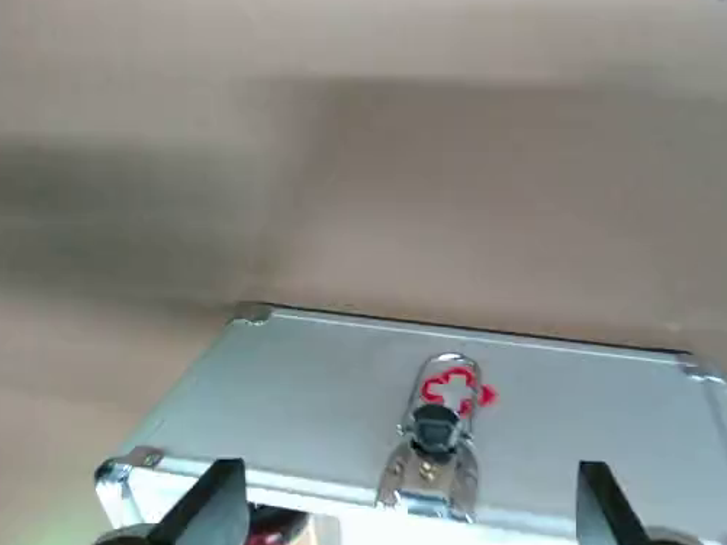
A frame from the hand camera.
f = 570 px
In the wrist camera image, does the gripper need to move up or down to point straight at the metal latch?
Down.
